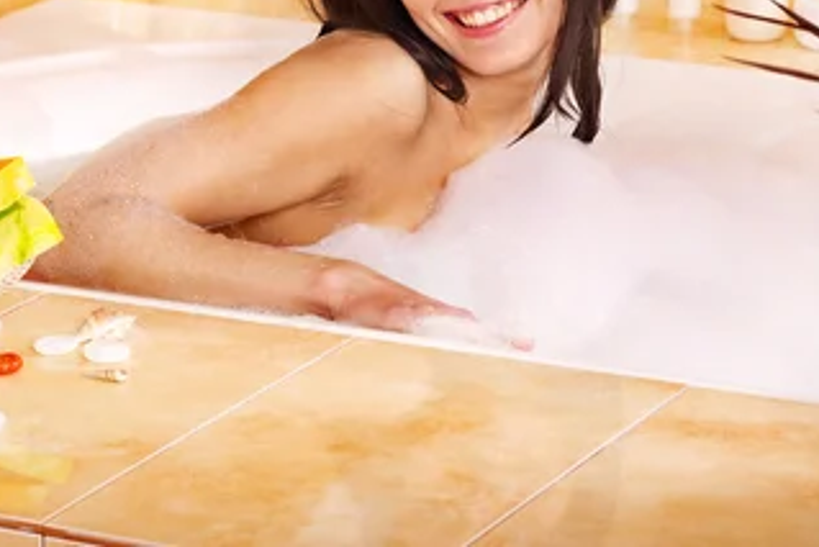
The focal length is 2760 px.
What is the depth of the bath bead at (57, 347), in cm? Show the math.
Opposite edges: (32, 346), (80, 344)
Physical size ≈ 3.6 cm
Apparent size = sqrt((80 - 32)^2 + (346 - 344)^2) = 48 px
Depth = focal length * physical size / apparent size = 2760 * 3.6 / 48 = 207.0 cm
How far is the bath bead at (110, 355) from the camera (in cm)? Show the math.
Opposite edges: (82, 355), (131, 352)
Physical size ≈ 3.7 cm
Apparent size = sqrt((131 - 82)^2 + (355 - 352)^2) = 49 px
Depth = focal length * physical size / apparent size = 2760 * 3.7 / 49 = 208.4 cm
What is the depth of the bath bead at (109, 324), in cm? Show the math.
Opposite edges: (77, 328), (136, 318)
Physical size ≈ 4.6 cm
Apparent size = sqrt((136 - 77)^2 + (328 - 318)^2) = 60 px
Depth = focal length * physical size / apparent size = 2760 * 4.6 / 60 = 211.6 cm
